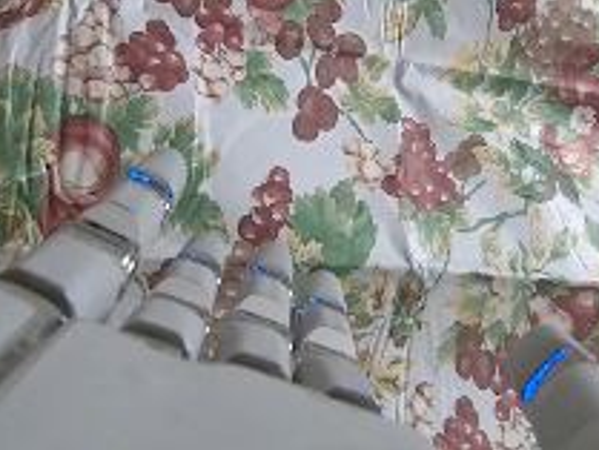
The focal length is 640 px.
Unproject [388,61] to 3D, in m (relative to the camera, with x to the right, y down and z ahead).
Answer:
(0.089, -0.147, 0.609)

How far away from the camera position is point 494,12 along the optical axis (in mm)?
611

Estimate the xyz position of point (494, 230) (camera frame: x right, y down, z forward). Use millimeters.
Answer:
(189, 5, 593)

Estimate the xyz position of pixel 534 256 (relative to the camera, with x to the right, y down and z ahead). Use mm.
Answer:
(228, 28, 591)

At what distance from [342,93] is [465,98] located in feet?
0.431

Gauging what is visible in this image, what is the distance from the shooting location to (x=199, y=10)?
56.2 centimetres

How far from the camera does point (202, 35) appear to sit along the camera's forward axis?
1.837 feet

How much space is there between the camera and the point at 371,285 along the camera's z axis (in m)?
0.554

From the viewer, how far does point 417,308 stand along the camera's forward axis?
570 mm

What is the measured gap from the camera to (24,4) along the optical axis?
517 mm

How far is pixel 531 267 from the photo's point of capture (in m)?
0.587

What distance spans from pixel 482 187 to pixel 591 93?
0.171 metres

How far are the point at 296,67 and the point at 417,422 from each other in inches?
12.57

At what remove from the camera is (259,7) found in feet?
1.892

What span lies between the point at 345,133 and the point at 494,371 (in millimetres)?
255

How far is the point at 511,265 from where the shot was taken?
23.01 inches

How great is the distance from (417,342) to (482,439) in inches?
4.21

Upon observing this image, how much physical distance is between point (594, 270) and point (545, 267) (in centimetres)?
5.6
